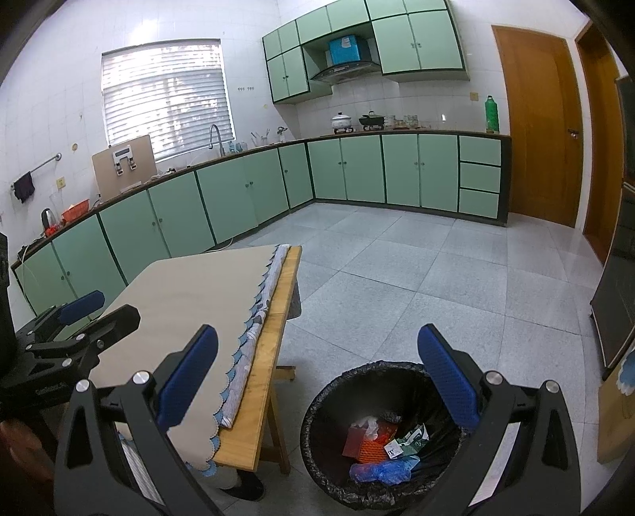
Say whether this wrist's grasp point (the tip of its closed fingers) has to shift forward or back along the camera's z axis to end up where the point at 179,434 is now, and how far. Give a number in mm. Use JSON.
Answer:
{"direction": "forward", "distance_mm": 86}

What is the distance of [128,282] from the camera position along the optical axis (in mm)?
1413

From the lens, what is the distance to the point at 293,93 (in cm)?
235.1

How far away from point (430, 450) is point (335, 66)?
2806 mm

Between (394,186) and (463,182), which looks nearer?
(463,182)

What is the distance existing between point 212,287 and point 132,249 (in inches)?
57.00

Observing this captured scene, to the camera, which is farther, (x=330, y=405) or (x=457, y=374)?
(x=330, y=405)

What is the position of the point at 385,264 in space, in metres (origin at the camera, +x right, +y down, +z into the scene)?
(0.399, 0.026, 1.429)

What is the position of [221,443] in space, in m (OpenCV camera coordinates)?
(-0.119, 0.225, 0.217)

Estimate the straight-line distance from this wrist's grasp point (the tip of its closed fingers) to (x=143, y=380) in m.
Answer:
0.093

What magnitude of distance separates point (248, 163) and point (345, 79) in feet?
5.034

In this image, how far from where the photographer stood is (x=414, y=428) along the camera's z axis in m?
0.484

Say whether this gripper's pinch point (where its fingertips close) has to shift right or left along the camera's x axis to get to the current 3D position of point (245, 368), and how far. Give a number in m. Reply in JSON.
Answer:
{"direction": "left", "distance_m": 0.108}

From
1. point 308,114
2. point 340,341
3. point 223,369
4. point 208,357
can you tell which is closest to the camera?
point 208,357

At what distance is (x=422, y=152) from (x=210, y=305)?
2.003 meters

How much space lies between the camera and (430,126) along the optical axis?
6.641 feet

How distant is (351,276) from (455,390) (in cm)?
131.8

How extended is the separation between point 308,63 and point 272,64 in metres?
0.526

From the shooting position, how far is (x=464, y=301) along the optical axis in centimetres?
101.6

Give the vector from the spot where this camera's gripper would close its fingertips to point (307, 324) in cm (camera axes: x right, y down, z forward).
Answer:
(-5.5, 26.1, 96.4)

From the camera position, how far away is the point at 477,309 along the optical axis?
948 mm

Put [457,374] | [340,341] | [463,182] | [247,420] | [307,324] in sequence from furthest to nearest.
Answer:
1. [463,182]
2. [307,324]
3. [340,341]
4. [247,420]
5. [457,374]

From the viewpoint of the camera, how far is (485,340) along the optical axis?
78.8cm

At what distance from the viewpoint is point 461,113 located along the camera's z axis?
1.753 metres

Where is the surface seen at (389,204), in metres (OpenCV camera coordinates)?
(0.686, -0.539, 2.253)

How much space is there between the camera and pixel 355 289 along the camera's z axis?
1.269 m
